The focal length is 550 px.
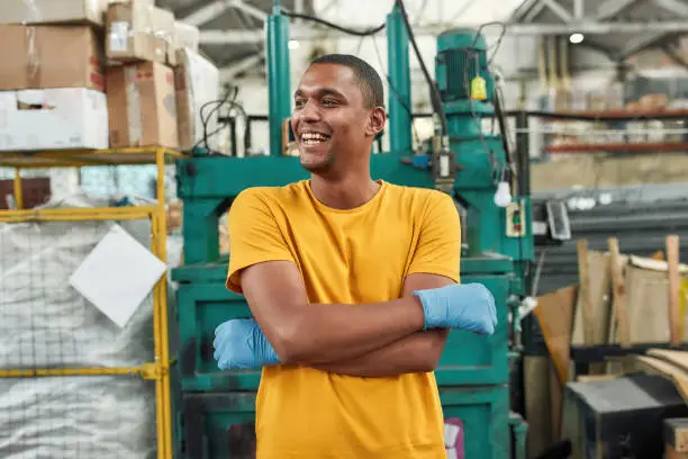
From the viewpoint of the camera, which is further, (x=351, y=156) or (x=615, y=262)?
(x=615, y=262)

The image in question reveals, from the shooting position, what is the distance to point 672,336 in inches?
135

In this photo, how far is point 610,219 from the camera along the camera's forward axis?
5.94m

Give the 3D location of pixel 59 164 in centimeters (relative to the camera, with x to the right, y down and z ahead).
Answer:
(-142, -32, 272)

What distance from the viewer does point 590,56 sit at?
37.1 ft

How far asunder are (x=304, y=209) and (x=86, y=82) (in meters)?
1.38

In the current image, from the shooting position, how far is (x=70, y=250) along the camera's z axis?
236 centimetres

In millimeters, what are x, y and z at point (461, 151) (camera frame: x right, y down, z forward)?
(493, -328, 2299)

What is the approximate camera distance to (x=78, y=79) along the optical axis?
2.22 metres

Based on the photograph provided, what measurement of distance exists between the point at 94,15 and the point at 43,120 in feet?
1.57

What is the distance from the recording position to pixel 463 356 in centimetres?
224

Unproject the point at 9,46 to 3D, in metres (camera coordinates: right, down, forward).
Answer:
(-1.37, -0.75, 2.24)

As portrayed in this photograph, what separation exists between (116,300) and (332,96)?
1498mm

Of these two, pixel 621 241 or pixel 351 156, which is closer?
pixel 351 156

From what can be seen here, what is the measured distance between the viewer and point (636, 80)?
8.95m

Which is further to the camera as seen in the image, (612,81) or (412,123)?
(612,81)

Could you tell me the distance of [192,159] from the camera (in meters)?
2.33

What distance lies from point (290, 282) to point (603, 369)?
3.01 metres

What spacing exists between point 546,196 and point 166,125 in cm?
489

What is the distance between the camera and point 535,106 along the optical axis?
931 cm

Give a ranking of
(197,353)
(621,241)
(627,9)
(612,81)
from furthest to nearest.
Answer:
(612,81), (627,9), (621,241), (197,353)

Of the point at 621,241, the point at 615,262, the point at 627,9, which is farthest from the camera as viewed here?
the point at 627,9

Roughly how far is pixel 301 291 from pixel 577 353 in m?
2.82
